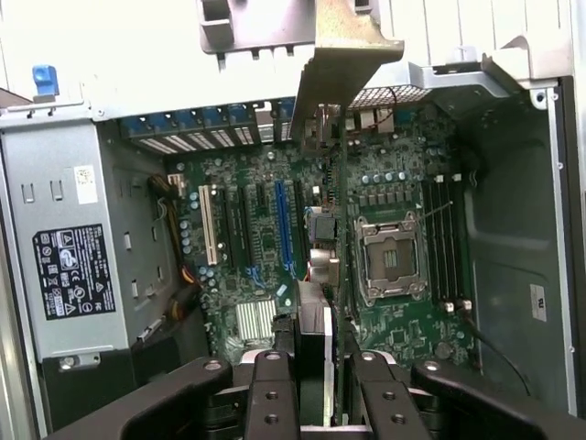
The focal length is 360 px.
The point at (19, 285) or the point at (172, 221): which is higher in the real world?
The point at (19, 285).

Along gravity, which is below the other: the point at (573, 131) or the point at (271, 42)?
The point at (271, 42).

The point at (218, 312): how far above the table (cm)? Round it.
Around 0 cm.

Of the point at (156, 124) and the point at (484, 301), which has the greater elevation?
The point at (156, 124).

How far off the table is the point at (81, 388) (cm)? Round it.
Around 15 cm.

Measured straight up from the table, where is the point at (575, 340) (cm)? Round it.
Around 15 cm.

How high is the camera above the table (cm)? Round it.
Around 41 cm.

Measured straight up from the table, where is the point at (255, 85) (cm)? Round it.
Around 16 cm.

